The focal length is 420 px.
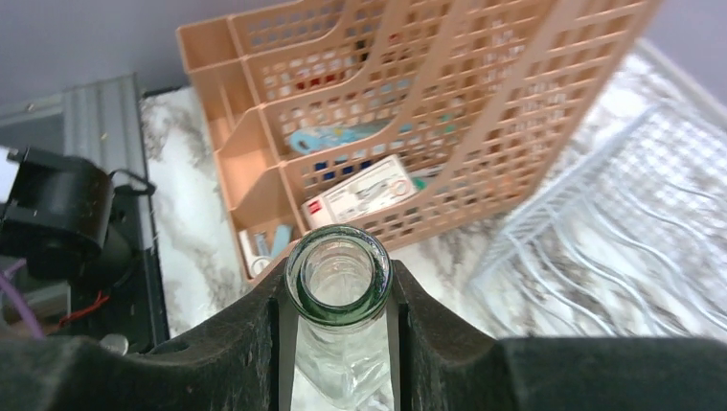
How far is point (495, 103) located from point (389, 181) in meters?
0.143

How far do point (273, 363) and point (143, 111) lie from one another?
1.795 ft

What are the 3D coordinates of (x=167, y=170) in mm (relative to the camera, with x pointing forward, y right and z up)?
(494, -235, 42)

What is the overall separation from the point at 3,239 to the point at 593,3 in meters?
0.425

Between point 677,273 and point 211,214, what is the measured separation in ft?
1.655

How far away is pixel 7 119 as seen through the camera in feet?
1.752

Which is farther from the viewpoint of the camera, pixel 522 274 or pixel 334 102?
pixel 334 102

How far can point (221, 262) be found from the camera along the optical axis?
432 millimetres

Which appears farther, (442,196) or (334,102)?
(334,102)

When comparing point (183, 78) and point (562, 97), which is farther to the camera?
point (183, 78)

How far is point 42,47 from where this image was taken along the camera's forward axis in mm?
506

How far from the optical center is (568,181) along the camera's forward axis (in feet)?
1.065

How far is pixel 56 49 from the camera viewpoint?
0.514 metres

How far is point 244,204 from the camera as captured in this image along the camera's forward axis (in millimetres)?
413

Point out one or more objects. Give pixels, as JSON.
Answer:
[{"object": "clear glass wine bottle", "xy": [340, 271]}]

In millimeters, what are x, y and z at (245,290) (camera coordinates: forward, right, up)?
(415, -119, -86)

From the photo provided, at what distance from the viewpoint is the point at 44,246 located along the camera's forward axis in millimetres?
305

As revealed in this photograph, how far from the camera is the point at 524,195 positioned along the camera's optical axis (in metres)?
0.455
